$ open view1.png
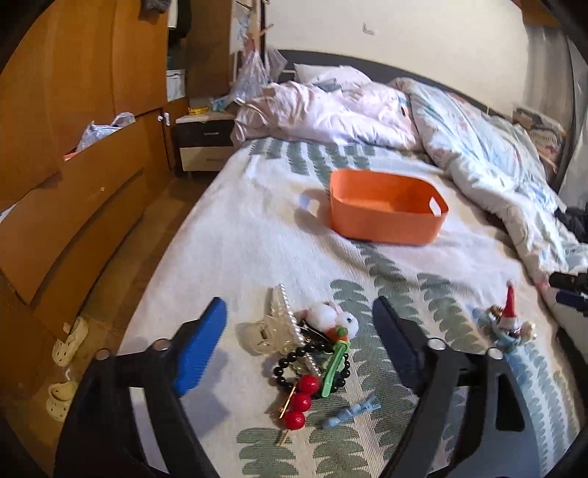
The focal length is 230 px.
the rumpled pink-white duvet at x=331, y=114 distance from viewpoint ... 66.7 centimetres.
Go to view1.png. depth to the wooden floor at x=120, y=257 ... 80.8 centimetres.
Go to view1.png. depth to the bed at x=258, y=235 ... 33.3 centimetres.
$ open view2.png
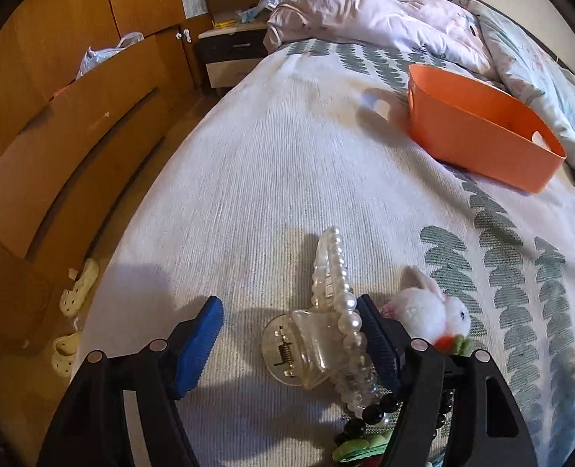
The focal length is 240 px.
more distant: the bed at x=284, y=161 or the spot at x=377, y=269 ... The bed at x=284, y=161.
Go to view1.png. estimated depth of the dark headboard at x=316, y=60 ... 111.8 centimetres.
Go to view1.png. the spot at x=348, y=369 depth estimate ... 18.9 centimetres.
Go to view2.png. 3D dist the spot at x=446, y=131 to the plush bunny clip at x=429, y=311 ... 16.4 centimetres.
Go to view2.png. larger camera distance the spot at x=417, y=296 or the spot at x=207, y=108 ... The spot at x=207, y=108.
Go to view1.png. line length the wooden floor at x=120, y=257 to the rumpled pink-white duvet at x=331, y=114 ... 104.9 centimetres.
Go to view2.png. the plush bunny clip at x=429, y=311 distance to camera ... 9.0 centimetres.
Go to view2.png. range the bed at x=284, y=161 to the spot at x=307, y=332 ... 13.7 centimetres.
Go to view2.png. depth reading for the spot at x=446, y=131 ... 16.1 centimetres.
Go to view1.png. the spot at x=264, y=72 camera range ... 94.9 centimetres.
